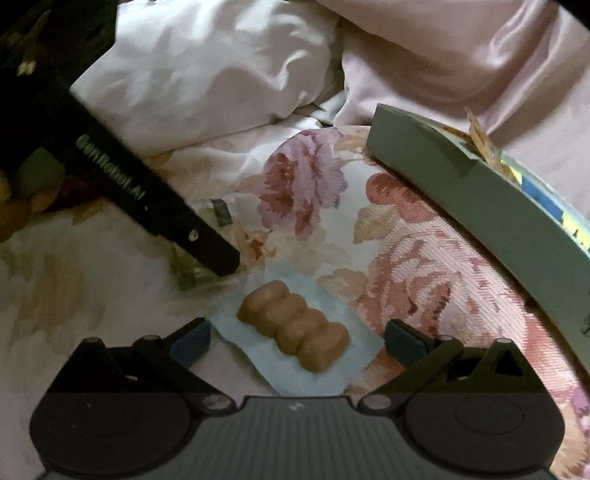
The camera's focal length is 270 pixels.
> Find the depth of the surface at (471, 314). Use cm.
The camera sees the surface at (471, 314) at a depth of 11.8 centimeters.
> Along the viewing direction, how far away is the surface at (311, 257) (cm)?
The surface at (311, 257) lies at roughly 18.3 centimeters from the camera.
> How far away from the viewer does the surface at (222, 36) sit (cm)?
In camera coordinates, the surface at (222, 36) has a depth of 18.1 centimeters.
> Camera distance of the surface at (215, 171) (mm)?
In camera coordinates, the surface at (215, 171) has a depth of 258 millimeters.
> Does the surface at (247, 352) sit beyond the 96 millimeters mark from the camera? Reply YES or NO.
YES
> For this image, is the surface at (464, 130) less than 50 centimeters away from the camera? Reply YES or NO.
YES
